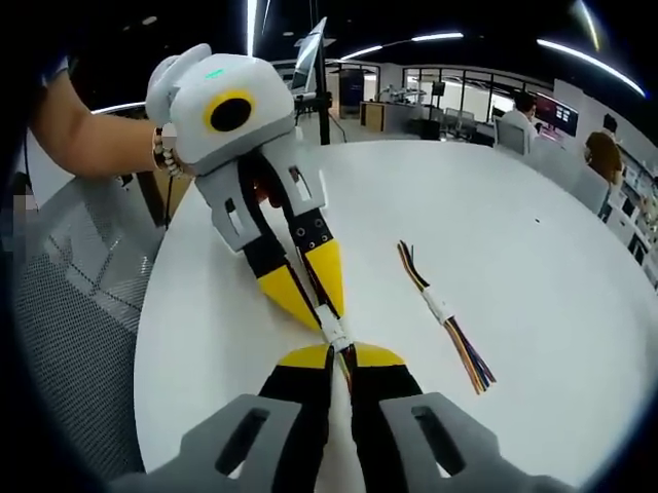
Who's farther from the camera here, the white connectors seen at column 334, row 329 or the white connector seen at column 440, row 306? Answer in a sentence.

When the white connectors seen at column 334, row 329 and the white connector seen at column 440, row 306 are compared by camera distance, the farther is the white connector.

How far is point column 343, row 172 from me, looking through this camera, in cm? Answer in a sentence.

From where the picture was taken, point column 343, row 172 is about 38.8 centimetres away.

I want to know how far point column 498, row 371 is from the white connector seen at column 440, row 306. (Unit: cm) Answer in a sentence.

As the crow flies, point column 498, row 371 to the white connector seen at column 440, row 306 is 7.5 centimetres.

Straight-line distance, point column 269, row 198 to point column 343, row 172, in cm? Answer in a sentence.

From point column 269, row 198 to point column 343, row 172 it is 25.9 centimetres.

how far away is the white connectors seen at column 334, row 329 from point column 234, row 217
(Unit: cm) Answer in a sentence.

In the real scene, point column 234, row 217 and the white connectors seen at column 334, row 329 are separated by 9.6 centimetres, point to point.

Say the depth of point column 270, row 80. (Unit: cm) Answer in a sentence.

Point column 270, row 80 is at a depth of 8.4 centimetres.

